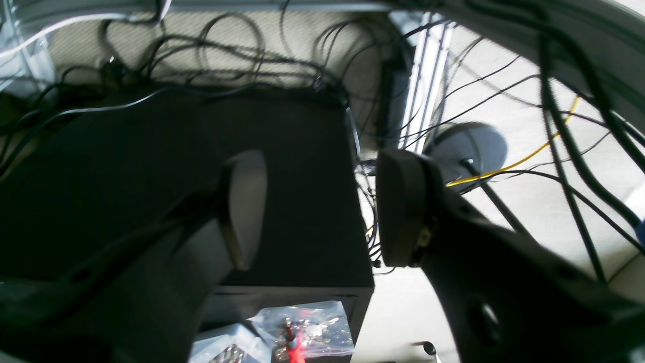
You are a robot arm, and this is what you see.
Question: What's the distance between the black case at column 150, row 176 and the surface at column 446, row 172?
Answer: 69.4cm

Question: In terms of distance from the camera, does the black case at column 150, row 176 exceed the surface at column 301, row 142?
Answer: No

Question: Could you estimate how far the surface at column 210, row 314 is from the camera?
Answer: 28.3cm

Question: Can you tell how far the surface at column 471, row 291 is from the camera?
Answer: 7.1cm

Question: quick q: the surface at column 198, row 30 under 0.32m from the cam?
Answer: No

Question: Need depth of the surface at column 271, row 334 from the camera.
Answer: 30.4cm

